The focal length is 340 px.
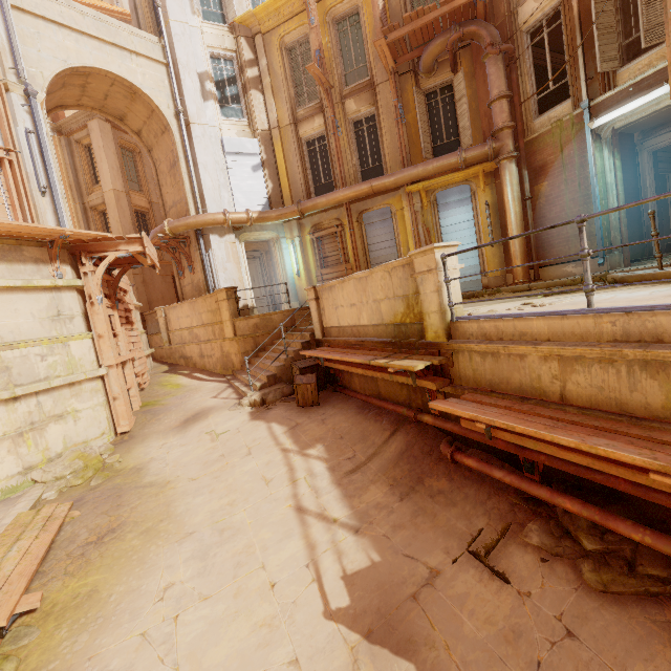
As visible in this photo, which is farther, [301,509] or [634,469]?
[301,509]

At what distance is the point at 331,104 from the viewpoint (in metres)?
13.4

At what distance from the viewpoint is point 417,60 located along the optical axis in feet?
40.9

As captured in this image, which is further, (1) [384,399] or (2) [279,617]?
(1) [384,399]

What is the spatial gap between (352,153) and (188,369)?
1144cm

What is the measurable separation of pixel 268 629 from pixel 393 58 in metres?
16.0

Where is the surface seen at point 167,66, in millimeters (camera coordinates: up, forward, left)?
(10633, 13266, 6654)

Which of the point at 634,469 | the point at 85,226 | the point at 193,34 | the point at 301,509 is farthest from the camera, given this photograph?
the point at 85,226

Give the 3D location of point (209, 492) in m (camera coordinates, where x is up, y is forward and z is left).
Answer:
(-2.74, 5.86, 2.21)

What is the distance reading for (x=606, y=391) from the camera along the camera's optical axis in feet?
11.0

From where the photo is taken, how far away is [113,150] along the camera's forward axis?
19.4 m

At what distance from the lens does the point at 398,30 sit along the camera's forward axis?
10820 mm

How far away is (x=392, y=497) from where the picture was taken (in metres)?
5.00

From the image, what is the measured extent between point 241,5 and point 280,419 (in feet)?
57.3

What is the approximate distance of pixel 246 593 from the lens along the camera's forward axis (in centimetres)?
402

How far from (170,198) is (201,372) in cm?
777

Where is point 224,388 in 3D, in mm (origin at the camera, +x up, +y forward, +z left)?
(-1757, 11133, 3670)

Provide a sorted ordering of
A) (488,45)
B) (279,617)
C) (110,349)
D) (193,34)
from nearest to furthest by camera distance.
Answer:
(279,617) → (110,349) → (488,45) → (193,34)

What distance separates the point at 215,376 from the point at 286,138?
10.7 meters

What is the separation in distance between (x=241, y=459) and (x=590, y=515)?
550 cm

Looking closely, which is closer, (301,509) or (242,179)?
(301,509)

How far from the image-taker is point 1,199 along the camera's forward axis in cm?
863

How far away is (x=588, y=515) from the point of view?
131 inches
